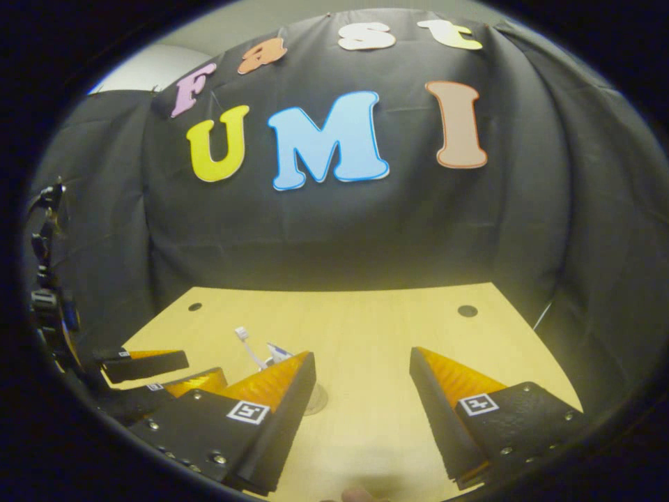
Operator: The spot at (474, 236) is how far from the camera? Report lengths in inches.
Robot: 21.6
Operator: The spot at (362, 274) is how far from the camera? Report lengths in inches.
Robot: 26.7
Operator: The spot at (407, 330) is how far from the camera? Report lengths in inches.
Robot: 18.2
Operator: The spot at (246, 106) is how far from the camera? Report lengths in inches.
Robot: 23.5
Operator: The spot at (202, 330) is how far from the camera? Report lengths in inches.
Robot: 21.0
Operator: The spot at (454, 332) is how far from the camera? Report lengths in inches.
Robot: 16.3
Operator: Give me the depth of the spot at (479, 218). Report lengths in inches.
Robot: 20.8
